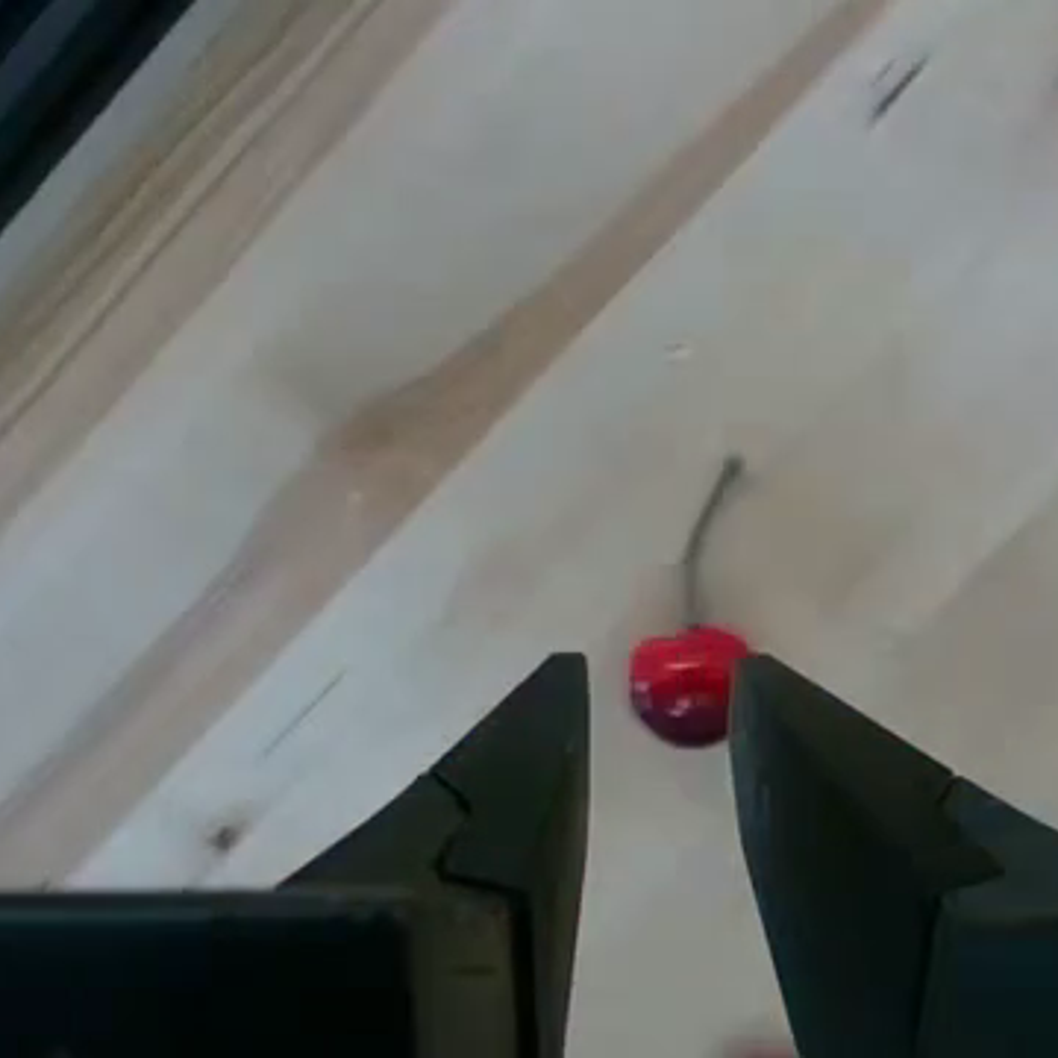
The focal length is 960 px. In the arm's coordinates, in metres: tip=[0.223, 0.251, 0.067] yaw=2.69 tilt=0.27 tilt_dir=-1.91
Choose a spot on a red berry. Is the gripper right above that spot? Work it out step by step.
Red berry: at (683, 662)
Spot straight below the gripper: (652, 587)
Offset right in the image ≈ 0.005 m
Offset up in the image ≈ -0.011 m
Image right, in the arm's axes = (cos(yaw), sin(yaw)) = (cos(2.69), sin(2.69)) = (-0.900, 0.436)
Image up, in the arm's axes = (-sin(yaw), cos(yaw)) = (-0.436, -0.900)
Move = offset right × image right + offset up × image up = 0.005 × (-0.900, 0.436) + (-0.011) × (-0.436, -0.900) = (0.000, 0.012) m
Goal = tip + move = (0.223, 0.251) + (0.000, 0.012) = (0.223, 0.263) m
Distance to move = √(0.000² + 0.012²) = 0.012 m
Lined up (within 0.02 m)? 0.012 < 0.02, so yes
